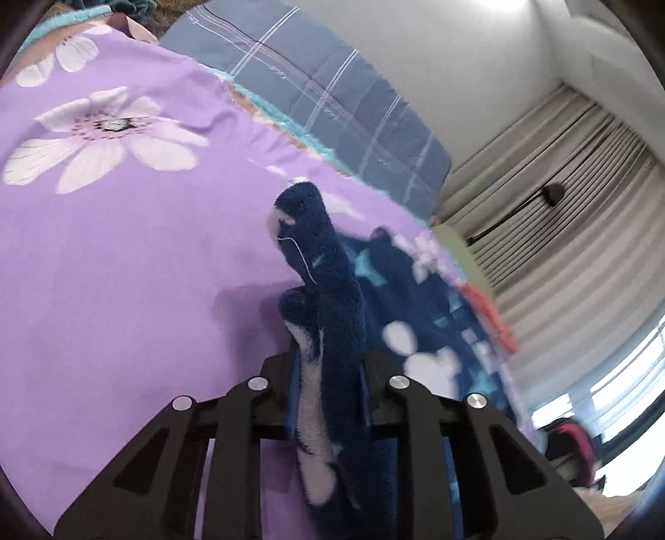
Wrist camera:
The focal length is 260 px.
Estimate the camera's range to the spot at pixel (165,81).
0.266 m.
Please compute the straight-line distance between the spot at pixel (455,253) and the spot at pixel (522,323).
0.562 m.
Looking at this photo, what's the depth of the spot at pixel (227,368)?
0.120 m.
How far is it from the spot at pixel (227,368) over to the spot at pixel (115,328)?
0.064 m.
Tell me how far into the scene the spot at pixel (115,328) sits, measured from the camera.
0.089 m.
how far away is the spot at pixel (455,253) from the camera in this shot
1.274 m.
